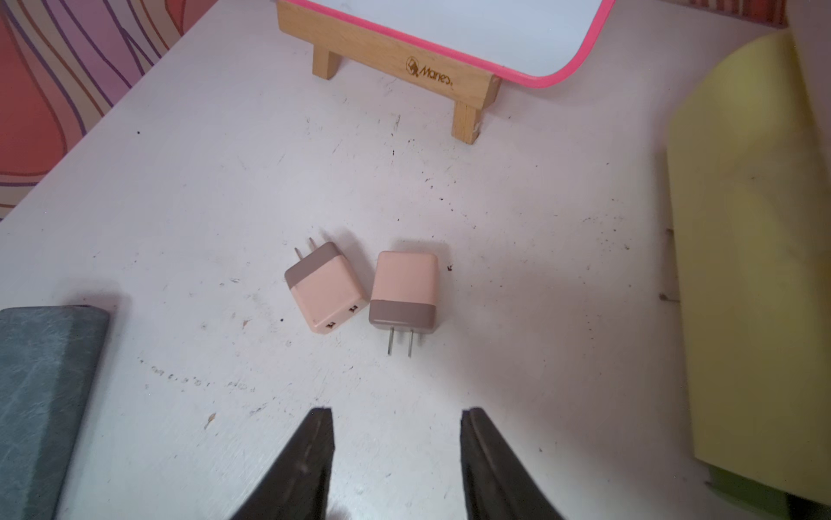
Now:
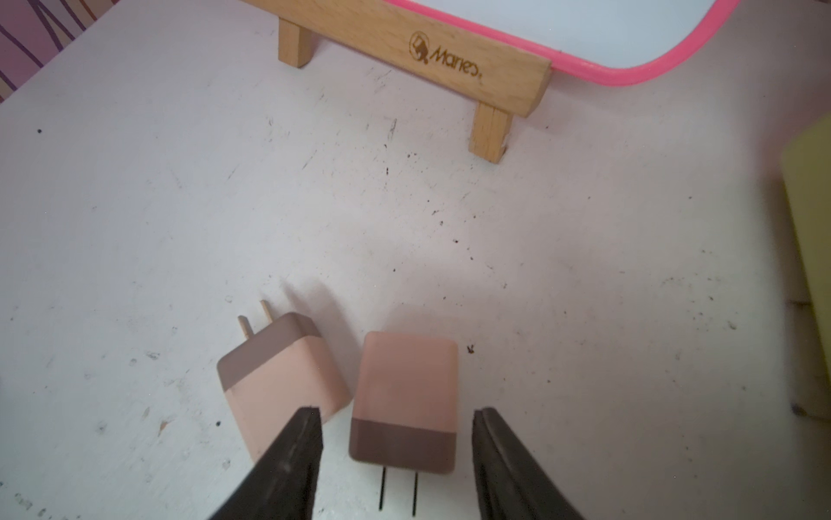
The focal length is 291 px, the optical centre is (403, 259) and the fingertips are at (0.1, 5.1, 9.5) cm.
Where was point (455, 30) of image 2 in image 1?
[434, 55]
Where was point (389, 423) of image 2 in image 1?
[394, 300]
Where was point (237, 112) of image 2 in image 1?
[283, 114]
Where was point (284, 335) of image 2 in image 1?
[326, 255]
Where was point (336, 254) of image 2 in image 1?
[358, 210]
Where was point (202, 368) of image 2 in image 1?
[269, 286]
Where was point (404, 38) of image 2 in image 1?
[402, 60]
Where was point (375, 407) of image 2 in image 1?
[385, 292]
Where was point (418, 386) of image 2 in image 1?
[412, 280]
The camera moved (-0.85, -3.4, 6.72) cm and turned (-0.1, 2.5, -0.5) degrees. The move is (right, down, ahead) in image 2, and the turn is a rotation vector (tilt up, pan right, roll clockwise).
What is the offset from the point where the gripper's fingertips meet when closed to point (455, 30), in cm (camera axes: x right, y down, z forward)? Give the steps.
Match in image 1: (434, 55)
Lens distortion: small
Corrected for the turn = (434, 55) rotated by (0.1, -2.5, 0.5) degrees = (423, 55)
Shift in x = 423 - 455 = -32 px
Pixels from centre = 423 - 403 = 20 px
Depth = (focal length * move right - pixels from centre * move ahead) / shift = (291 * (-0.85) - 20 * 6.72) / (-32) = (-247.35 - 134.4) / (-32) = -381.75 / (-32) = 11.9 cm
Right of the camera ~ 2.2 cm
Down from the camera ~ -8.7 cm
Offset = (right, down, depth) - fingertips = (2.2, -8.7, 11.9) - (0.1, 5.1, 9.5) = (2.1, -13.8, 2.4) cm
Between the fingers? no
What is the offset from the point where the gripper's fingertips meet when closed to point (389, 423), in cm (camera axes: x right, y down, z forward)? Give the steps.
Match in image 1: (394, 300)
Lens distortion: small
Corrected for the turn = (394, 300) rotated by (0.1, -2.5, 0.5) degrees = (381, 299)
Shift in y = 299 - 423 = -124 px
Pixels from centre = 299 - 259 = 40 px
Depth = (focal length * move down - pixels from centre * move ahead) / shift = (291 * (-3.4) - 40 * 6.72) / (-124) = (-989.4 - 268.8) / (-124) = -1258.2 / (-124) = 10.1 cm
Right of the camera ~ -0.5 cm
Down from the camera ~ 5.2 cm
Offset = (right, down, depth) - fingertips = (-0.5, 5.2, 10.1) - (0.1, 5.1, 9.5) = (-0.6, 0.1, 0.6) cm
Between the fingers? yes
